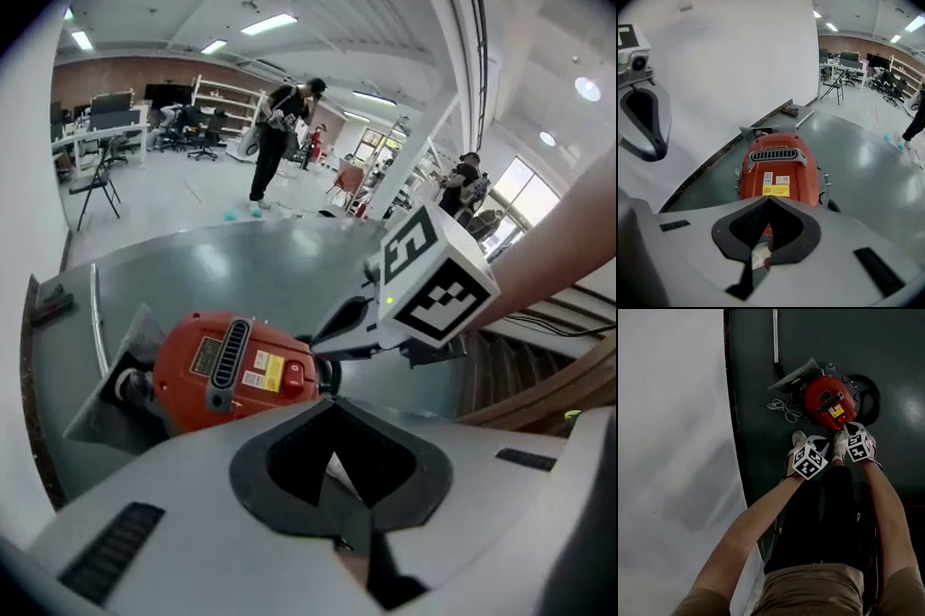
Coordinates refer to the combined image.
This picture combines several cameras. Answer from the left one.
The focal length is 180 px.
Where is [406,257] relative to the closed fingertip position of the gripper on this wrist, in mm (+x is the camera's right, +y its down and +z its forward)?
(45, -91, 4)

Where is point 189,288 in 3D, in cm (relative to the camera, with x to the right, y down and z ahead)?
(-55.5, -9.2, 78.6)

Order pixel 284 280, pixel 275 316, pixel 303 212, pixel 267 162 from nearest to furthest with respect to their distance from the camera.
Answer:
pixel 275 316 < pixel 284 280 < pixel 267 162 < pixel 303 212

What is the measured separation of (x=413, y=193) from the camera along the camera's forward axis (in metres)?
3.152

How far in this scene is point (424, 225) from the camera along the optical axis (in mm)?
103

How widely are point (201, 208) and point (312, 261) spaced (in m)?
1.627

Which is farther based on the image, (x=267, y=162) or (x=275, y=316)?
(x=267, y=162)

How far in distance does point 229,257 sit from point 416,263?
1.069 metres

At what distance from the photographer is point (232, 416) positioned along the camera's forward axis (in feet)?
0.705

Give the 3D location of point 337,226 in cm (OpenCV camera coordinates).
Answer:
(30.3, -88.0, 183.9)

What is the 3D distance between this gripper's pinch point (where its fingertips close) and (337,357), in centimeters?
9.2

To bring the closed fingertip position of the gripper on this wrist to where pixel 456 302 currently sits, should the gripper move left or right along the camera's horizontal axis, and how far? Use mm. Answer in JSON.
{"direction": "right", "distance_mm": 73}

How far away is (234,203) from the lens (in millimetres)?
2109

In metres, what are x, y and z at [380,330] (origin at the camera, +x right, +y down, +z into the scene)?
(0.064, 0.020, 0.152)

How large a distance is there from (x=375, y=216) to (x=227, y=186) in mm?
2412

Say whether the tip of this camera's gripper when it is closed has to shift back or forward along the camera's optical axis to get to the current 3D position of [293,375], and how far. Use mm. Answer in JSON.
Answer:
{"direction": "forward", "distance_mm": 173}

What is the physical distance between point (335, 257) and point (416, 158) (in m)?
2.374

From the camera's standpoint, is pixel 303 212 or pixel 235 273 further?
pixel 303 212

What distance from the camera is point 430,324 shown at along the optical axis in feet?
0.356

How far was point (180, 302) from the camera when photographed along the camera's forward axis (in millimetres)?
727

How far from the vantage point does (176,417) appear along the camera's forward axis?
0.198 m

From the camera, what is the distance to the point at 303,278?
1075 mm

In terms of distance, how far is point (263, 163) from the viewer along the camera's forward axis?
194.3cm

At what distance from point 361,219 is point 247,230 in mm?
1854

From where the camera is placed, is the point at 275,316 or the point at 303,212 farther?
the point at 303,212

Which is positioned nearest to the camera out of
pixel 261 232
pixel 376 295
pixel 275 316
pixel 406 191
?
pixel 376 295

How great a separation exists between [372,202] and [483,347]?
8.728ft
